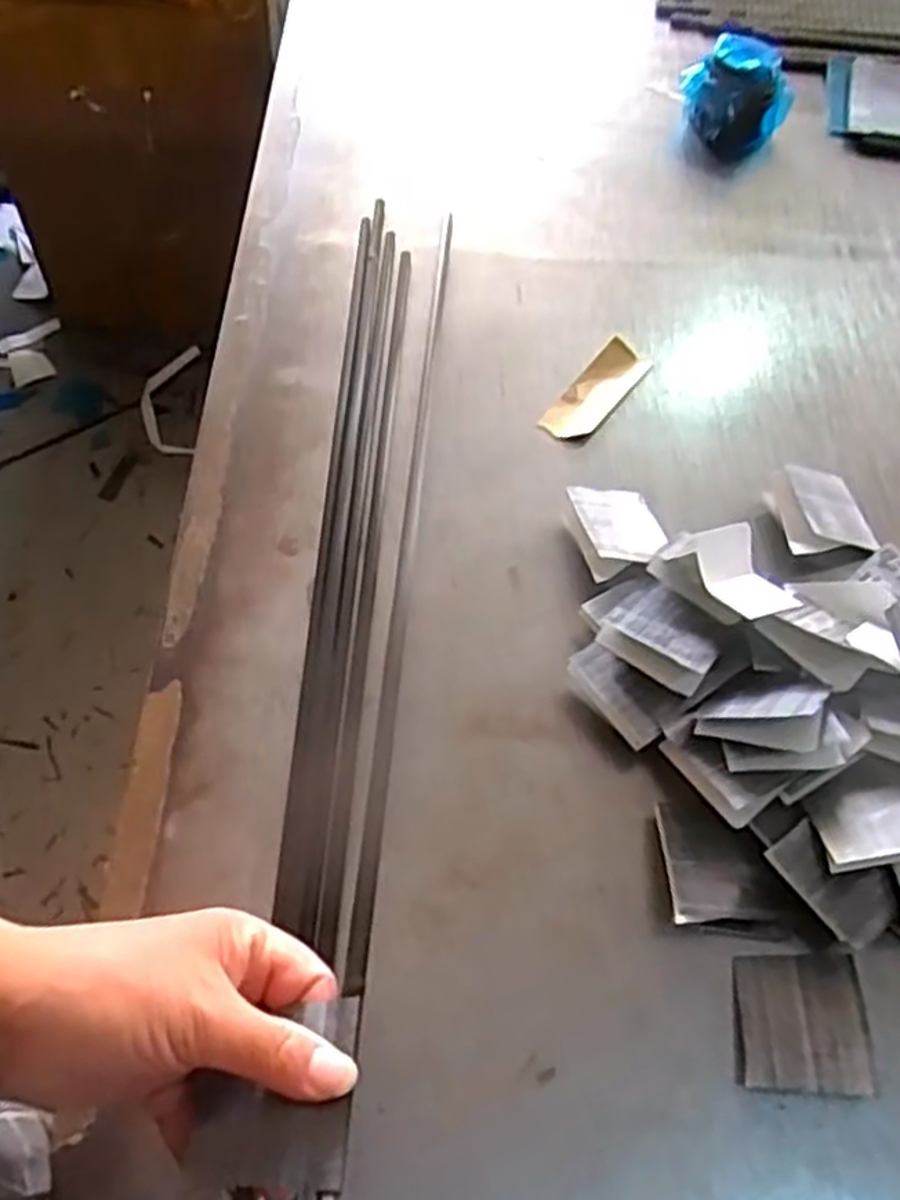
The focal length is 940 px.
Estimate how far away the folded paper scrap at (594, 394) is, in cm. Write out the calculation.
Edges: (634, 348), (554, 439)
Physical size ≈ 7.6 cm
Size in the image = √((634 - 554)² + (439 - 348)²) = 121 px
Depth = focal length × physical size / size in the image = 940 × 7.6 / 121 = 59.0 cm
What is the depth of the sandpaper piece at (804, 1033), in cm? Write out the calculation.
Edges: (815, 951), (815, 1096)
Physical size ≈ 6.3 cm
Size in the image = 1096 - 951 = 145 px
Depth = focal length × physical size / size in the image = 940 × 6.3 / 145 = 40.8 cm
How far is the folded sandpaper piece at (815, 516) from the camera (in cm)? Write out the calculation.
Edges: (776, 476), (878, 549)
Physical size ≈ 7.2 cm
Size in the image = √((878 - 776)² + (549 - 476)²) = 125 px
Depth = focal length × physical size / size in the image = 940 × 7.2 / 125 = 54.1 cm
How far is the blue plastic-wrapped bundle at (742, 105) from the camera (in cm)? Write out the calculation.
Edges: (695, 136), (779, 53)
Physical size ≈ 9.0 cm
Size in the image = √((779 - 695)² + (136 - 53)²) = 118 px
Depth = focal length × physical size / size in the image = 940 × 9.0 / 118 = 71.7 cm
